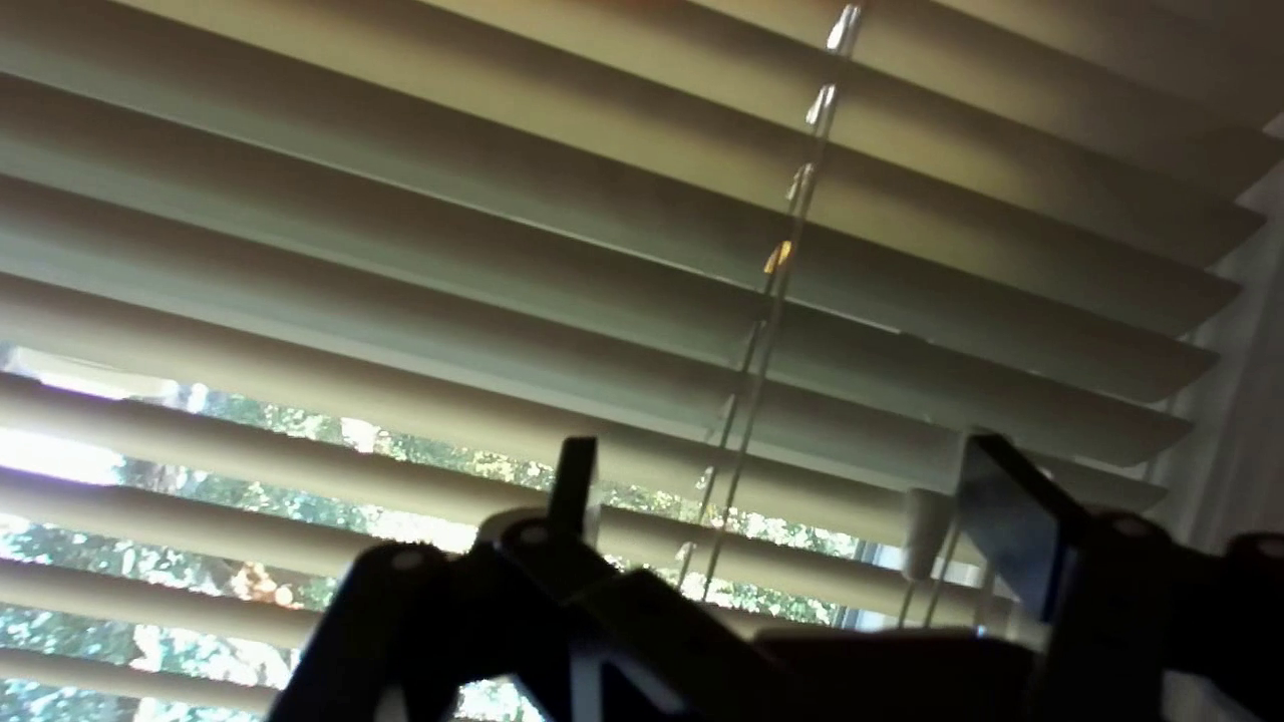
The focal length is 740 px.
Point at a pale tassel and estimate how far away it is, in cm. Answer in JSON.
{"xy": [926, 532], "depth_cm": 20.4}
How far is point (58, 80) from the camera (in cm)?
15.4
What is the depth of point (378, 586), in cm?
10.3
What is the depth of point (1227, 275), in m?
0.21
